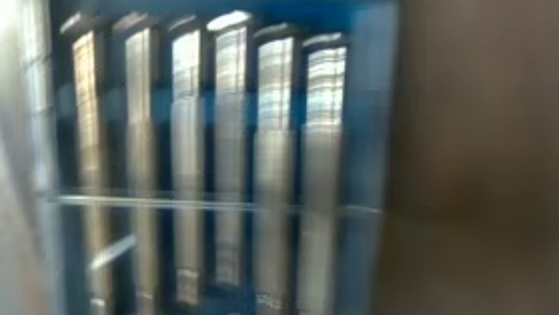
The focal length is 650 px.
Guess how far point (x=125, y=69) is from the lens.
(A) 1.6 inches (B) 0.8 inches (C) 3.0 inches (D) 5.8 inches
(D) 5.8 inches

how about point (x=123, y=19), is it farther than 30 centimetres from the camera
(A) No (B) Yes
(A) No

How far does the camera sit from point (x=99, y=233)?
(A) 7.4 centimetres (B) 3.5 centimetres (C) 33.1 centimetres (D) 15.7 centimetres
(D) 15.7 centimetres

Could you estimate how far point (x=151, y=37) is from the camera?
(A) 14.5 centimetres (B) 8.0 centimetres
(A) 14.5 centimetres

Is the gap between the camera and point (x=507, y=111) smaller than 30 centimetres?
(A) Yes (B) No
(A) Yes

